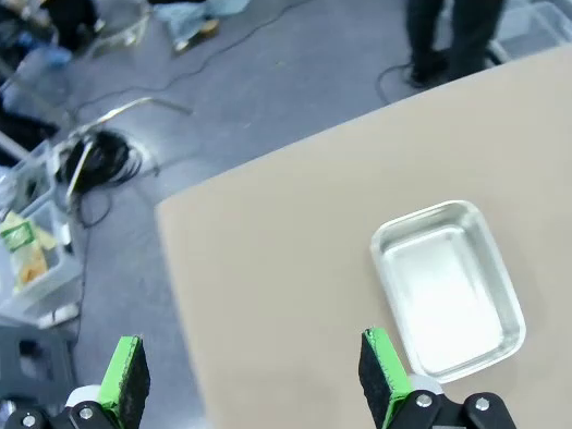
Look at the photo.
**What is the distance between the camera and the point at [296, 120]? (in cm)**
161.1 cm

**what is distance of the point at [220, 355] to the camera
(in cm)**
47.0 cm

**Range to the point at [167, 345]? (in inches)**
54.6 in

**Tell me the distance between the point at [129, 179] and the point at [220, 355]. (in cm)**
144.7 cm

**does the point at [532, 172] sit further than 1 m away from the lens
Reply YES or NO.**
NO

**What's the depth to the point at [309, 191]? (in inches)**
20.5 in

